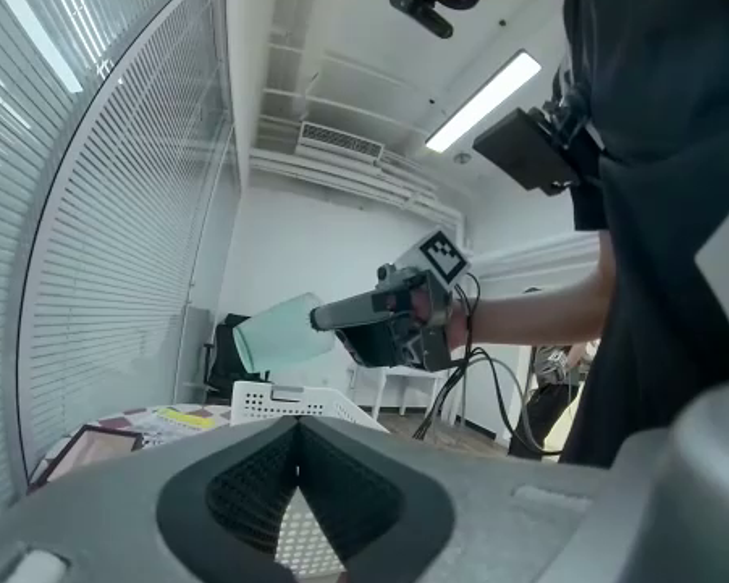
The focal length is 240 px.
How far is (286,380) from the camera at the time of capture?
2654mm

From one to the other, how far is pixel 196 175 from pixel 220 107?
1.649 feet

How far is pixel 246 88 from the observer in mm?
1386

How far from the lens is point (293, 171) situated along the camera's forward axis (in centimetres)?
253.2

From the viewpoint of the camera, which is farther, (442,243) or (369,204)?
(369,204)

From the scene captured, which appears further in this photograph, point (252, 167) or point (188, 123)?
point (252, 167)

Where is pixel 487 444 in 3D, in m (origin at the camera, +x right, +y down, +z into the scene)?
(1.480, 1.704, 2.492)

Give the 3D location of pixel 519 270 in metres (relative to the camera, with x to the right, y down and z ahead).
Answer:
(1.913, -0.260, 2.905)

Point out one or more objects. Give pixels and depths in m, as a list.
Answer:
- cup [282, 333]: 0.245 m

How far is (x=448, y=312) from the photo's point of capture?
0.877ft

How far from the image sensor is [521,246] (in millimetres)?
2401

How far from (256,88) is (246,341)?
250.4 centimetres

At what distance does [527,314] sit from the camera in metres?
0.286

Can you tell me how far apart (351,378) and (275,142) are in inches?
121.84

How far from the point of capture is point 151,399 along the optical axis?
2.605 feet

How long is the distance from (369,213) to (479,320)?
3200mm

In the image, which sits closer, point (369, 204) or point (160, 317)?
point (160, 317)

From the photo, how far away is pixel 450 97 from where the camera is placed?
2.167m
